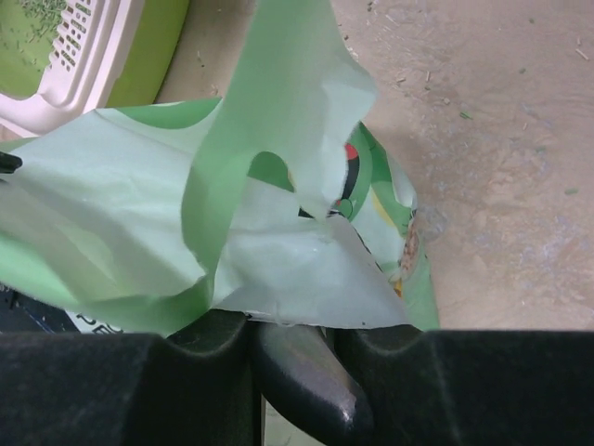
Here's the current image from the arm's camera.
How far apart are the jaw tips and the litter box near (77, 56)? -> Around 10.4 inches.
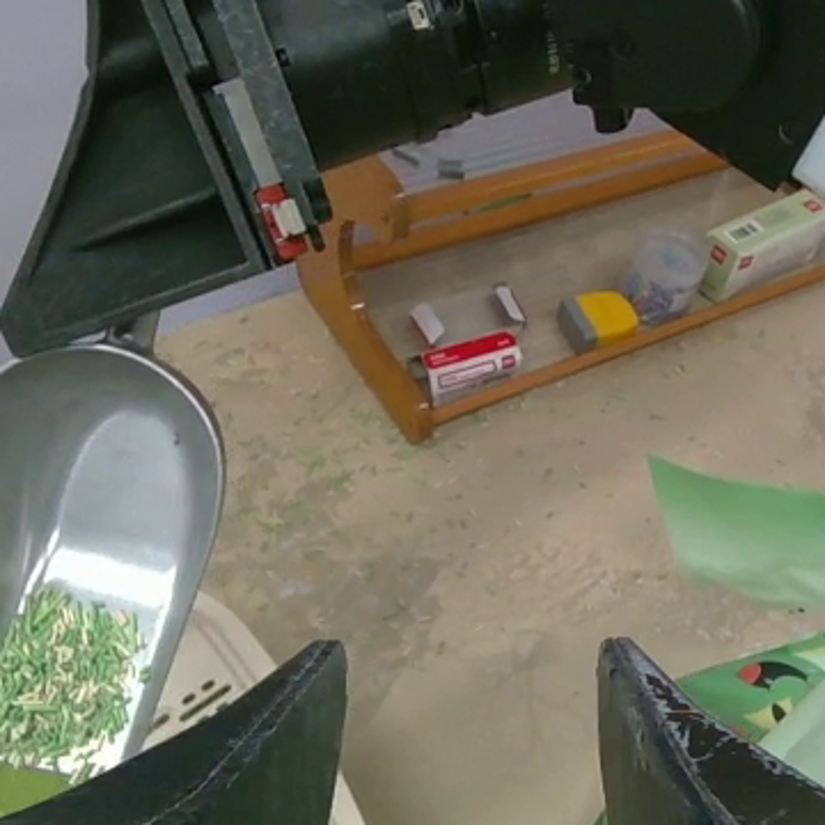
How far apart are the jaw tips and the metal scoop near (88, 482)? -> Around 7.6 inches.
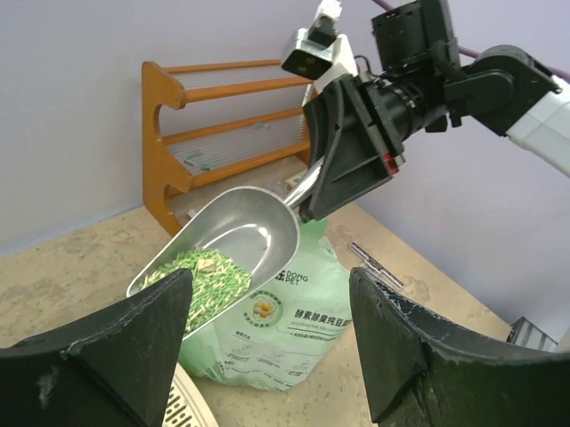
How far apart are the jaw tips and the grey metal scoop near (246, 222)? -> Around 6.2 inches.
